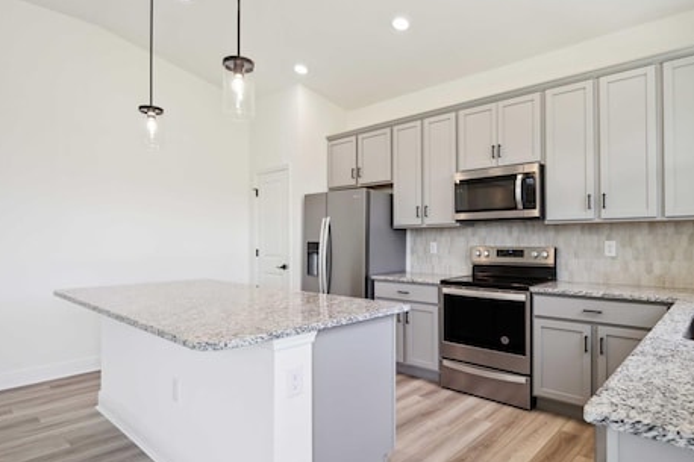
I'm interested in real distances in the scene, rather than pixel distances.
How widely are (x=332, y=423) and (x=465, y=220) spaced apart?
219 cm

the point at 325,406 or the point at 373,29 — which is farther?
the point at 373,29

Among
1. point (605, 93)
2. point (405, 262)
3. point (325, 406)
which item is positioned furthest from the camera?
point (405, 262)

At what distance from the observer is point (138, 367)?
2.60 meters

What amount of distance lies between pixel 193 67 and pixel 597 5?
3916 mm

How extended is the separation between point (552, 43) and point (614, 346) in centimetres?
235

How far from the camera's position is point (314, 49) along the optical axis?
3896mm

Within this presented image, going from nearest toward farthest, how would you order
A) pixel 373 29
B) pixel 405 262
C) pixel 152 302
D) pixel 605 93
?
pixel 152 302 → pixel 605 93 → pixel 373 29 → pixel 405 262

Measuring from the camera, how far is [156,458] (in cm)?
237

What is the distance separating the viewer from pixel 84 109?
407 cm

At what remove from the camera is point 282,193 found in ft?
15.3

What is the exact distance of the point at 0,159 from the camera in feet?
12.1

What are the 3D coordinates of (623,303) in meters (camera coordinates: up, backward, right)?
(-0.45, -2.40, 1.71)

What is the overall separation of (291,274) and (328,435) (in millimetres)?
2868

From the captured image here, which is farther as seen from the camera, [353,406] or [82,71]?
[82,71]

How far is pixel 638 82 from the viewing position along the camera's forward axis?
2600 millimetres

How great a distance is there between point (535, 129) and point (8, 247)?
14.7ft

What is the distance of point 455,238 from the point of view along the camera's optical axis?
3.88m

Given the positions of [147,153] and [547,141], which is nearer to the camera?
[547,141]

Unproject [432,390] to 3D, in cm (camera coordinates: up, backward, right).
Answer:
(-130, -327, 71)

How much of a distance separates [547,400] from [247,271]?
12.1ft

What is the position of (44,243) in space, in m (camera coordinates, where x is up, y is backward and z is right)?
(-0.11, -3.87, -2.68)

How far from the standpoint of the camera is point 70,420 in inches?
118
